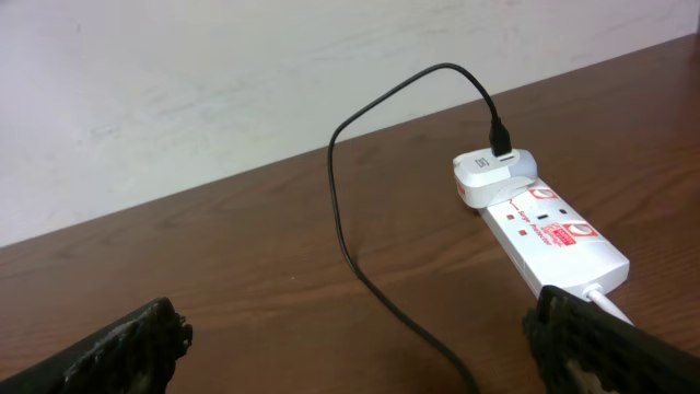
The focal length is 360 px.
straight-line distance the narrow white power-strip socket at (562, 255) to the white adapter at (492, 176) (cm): 8.9
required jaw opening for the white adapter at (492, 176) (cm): 4.9
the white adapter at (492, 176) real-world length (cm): 7.0
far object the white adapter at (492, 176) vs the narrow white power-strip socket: white adapter
